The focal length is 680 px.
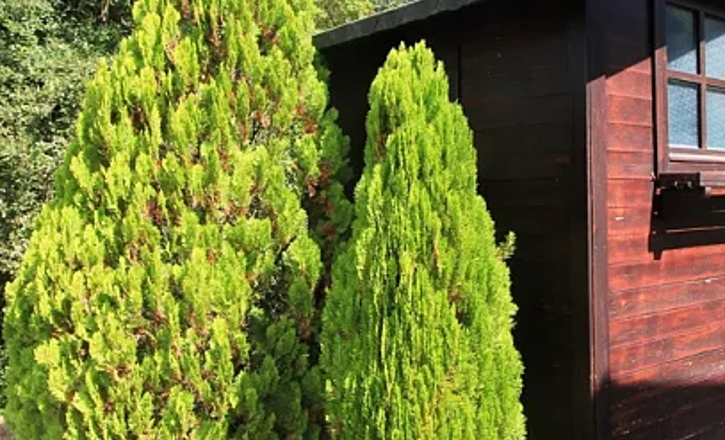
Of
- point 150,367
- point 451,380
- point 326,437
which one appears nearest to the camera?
point 451,380

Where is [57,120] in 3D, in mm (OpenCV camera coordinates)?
(-2734, -926, 6730)

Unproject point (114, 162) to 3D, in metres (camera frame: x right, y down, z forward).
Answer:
(-1.01, -0.24, 3.04)

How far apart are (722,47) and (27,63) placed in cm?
574

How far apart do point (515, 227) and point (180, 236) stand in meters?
1.48

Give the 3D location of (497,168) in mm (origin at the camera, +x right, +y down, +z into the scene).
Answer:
(667, -252, 3261)

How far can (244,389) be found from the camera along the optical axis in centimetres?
301

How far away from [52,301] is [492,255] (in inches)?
70.9

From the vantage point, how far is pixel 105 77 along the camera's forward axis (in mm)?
3120

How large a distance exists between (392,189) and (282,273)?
919 millimetres

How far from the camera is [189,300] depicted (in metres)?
2.96

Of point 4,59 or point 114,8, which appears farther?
point 114,8

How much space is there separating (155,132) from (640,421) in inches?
98.1

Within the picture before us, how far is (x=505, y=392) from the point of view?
259 centimetres

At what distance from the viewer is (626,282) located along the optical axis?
9.64 ft

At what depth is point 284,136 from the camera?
331cm

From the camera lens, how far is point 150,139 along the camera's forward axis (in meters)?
3.05

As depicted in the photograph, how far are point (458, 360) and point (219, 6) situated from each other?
1.89 m

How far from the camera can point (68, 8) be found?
7.69 meters

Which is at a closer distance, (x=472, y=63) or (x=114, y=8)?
(x=472, y=63)

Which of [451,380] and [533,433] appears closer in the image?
[451,380]

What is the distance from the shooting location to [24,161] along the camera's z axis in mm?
6266

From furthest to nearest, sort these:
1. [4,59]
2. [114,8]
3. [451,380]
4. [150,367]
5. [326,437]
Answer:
[114,8] → [4,59] → [326,437] → [150,367] → [451,380]
